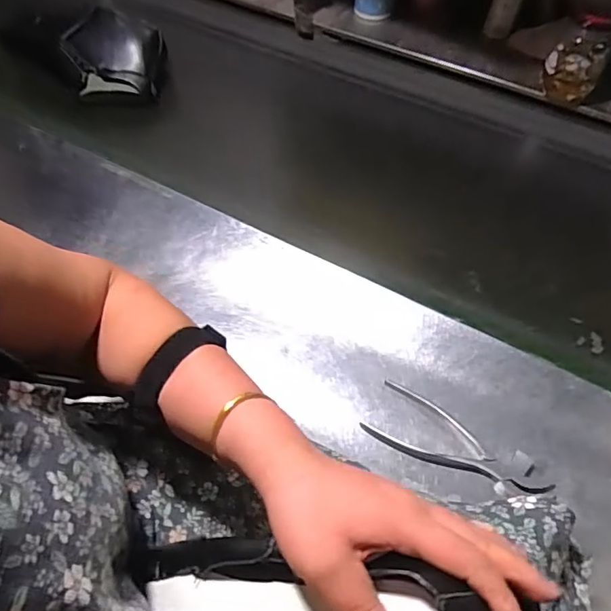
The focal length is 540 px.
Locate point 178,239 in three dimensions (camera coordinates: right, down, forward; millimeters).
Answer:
(-166, -85, 701)

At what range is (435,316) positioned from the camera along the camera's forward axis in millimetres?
633

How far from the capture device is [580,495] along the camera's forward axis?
1.746 ft

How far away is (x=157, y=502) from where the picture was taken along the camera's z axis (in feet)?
1.47

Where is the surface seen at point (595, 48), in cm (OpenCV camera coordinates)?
(42.5, -37.6, 80.7)

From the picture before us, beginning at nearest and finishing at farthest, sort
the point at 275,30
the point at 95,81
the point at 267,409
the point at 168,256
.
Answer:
the point at 267,409 → the point at 168,256 → the point at 95,81 → the point at 275,30

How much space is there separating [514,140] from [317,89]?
340 millimetres

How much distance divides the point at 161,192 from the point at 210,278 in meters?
0.16

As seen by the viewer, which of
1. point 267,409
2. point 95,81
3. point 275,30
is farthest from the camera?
point 275,30

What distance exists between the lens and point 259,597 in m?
0.33

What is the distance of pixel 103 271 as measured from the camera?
1.327ft

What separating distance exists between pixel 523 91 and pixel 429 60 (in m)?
0.16

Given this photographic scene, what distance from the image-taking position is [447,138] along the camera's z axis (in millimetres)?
871

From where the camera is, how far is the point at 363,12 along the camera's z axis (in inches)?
38.44

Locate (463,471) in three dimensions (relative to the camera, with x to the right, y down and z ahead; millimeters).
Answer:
(160, 169, 547)

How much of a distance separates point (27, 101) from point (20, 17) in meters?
0.13

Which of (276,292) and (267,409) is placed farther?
(276,292)

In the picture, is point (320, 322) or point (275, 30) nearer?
point (320, 322)

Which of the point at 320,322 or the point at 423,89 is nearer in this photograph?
the point at 320,322

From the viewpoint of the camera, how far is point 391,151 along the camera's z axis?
896 millimetres

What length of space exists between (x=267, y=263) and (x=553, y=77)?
579 mm

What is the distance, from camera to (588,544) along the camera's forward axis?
20.08 inches

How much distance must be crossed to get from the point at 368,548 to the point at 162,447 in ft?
0.81
